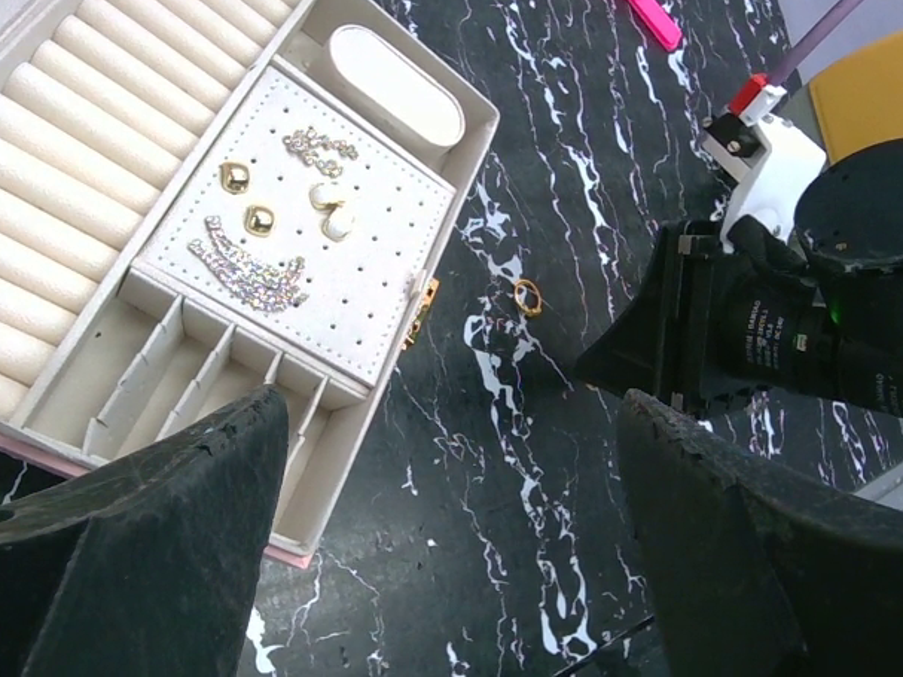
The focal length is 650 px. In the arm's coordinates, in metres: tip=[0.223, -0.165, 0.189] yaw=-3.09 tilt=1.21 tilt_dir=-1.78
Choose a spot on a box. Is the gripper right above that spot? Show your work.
Box: pixel (31, 274)
Spot straight below the gripper: (227, 446)
Gap right in the picture ≈ -0.086 m
Gap up in the picture ≈ 0.047 m
Picture right, in the arm's axes = (cos(yaw), sin(yaw)) = (cos(-3.09), sin(-3.09)) = (-0.999, -0.052)
Picture up, in the arm's axes = (-sin(yaw), cos(yaw)) = (0.052, -0.999)
Move = gap right × picture right + gap up × picture up = -0.086 × (-0.999, -0.052) + 0.047 × (0.052, -0.999) = (0.088, -0.042) m
Target = tip + move = (0.223, -0.165) + (0.088, -0.042) = (0.311, -0.207) m
Distance to move = √(0.088² + (-0.042)²) = 0.098 m
Lined up (within 0.02 m)? 0.098 ≥ 0.02, so no
